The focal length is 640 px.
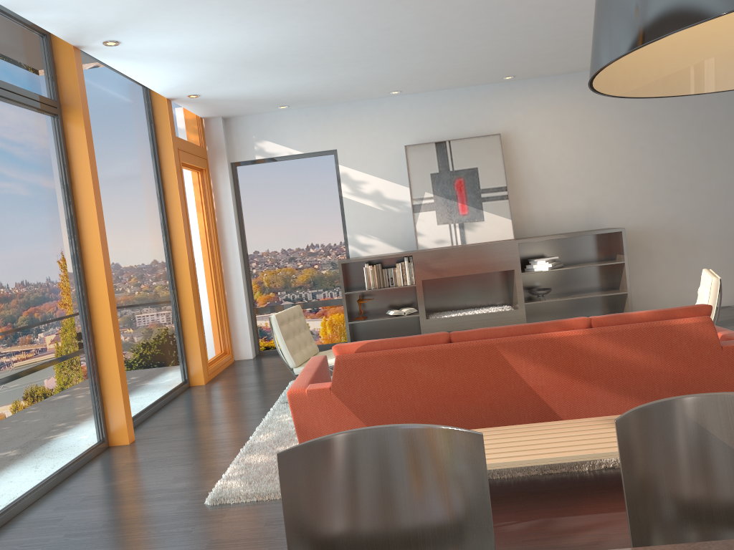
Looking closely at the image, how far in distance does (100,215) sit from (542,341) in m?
3.55

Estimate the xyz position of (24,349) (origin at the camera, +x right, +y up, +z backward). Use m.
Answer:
(-2.24, -0.52, -4.16)

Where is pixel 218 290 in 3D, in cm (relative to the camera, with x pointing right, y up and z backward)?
(-188, -27, -809)

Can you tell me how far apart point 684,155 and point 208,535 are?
7292mm

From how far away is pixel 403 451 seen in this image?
5.10ft

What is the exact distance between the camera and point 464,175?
26.0 feet

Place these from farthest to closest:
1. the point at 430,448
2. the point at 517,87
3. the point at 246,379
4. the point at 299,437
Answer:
the point at 517,87, the point at 246,379, the point at 299,437, the point at 430,448

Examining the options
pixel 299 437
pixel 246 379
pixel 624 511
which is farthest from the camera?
pixel 246 379

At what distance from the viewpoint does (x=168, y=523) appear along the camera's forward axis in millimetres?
3476

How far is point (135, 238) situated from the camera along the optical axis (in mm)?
6089

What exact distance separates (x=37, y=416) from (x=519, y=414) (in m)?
3.12

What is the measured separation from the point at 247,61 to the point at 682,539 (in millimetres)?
5369

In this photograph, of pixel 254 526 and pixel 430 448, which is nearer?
pixel 430 448

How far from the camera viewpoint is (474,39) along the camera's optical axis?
5987mm

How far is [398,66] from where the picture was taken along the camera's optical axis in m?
6.65

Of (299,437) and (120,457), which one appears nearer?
(299,437)

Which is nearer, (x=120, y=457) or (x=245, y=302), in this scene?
(x=120, y=457)

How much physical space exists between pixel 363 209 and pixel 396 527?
6842 millimetres

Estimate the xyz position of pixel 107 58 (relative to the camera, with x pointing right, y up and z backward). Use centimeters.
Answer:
(-216, 176, -529)

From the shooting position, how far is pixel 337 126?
8.19 metres

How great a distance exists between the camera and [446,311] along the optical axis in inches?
299

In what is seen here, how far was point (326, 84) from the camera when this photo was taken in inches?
279

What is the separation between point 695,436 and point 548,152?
6.99 metres
